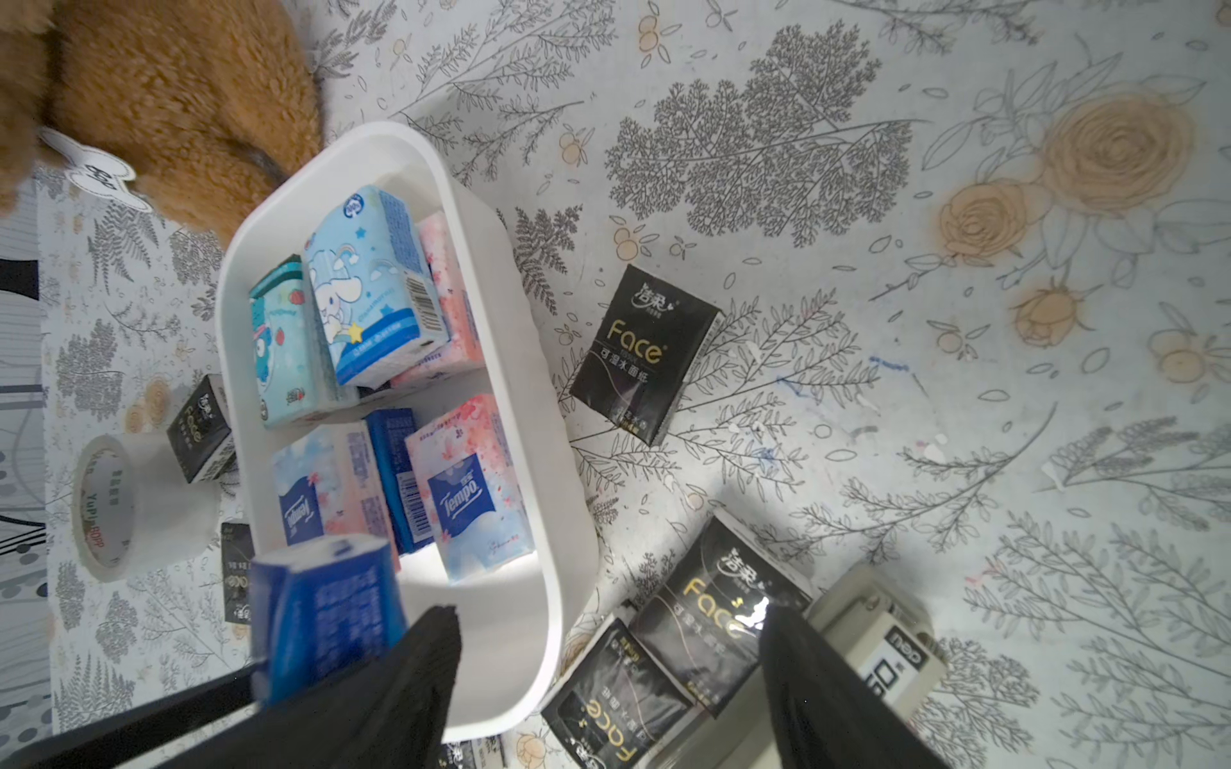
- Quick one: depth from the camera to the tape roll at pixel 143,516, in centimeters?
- Roughly 30 cm.
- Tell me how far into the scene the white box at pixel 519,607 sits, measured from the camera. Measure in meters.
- Roughly 0.23 m.
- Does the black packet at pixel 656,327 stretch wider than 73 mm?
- No.
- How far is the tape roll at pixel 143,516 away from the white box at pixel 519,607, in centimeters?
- Roughly 29 cm.
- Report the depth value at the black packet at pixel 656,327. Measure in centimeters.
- Roughly 18 cm.
